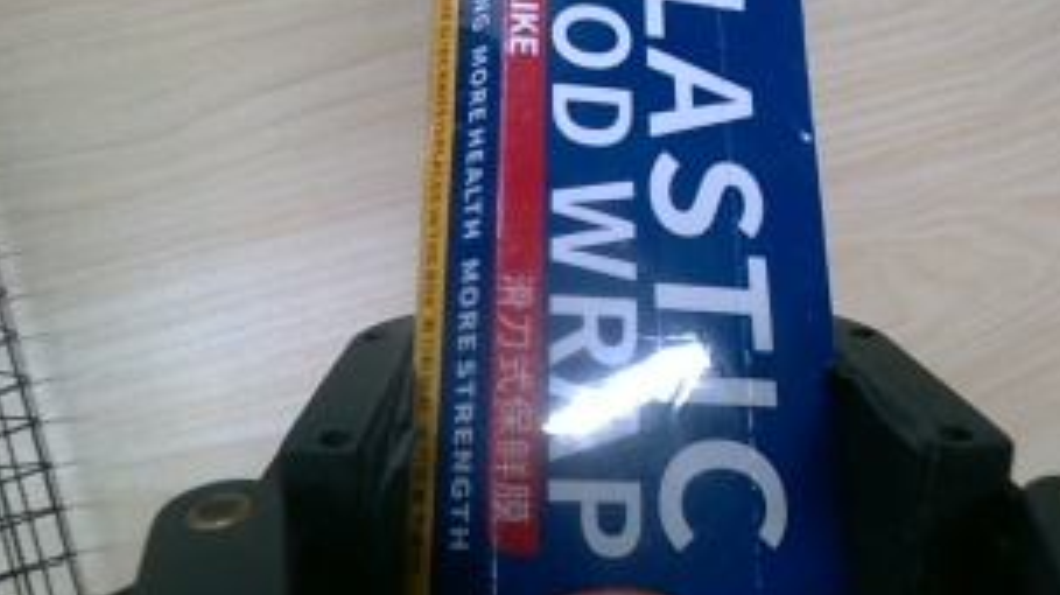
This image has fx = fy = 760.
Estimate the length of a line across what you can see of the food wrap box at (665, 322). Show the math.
Actual size ≈ 4.9 cm
Edges: (418, 322), (830, 322)
Size in pixels = 830 - 418 = 412 px
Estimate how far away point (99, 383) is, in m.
0.224
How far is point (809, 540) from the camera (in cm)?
8.3
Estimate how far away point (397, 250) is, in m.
0.243
